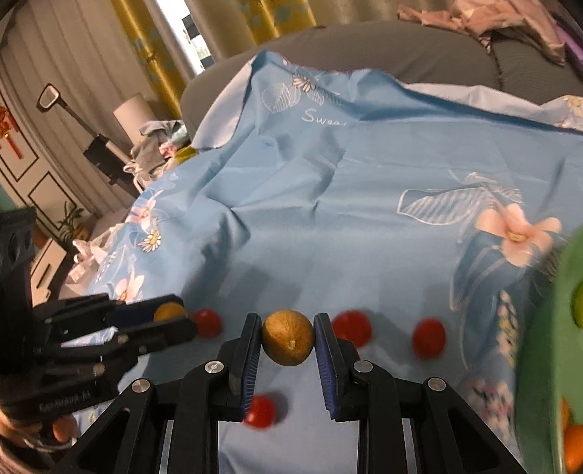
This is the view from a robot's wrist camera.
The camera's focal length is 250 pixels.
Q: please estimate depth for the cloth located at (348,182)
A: 284 mm.
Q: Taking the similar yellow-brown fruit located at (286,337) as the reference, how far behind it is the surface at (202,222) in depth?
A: 200 mm.
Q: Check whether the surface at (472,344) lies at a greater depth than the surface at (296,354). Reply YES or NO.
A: YES.
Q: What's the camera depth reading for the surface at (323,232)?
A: 255 mm.
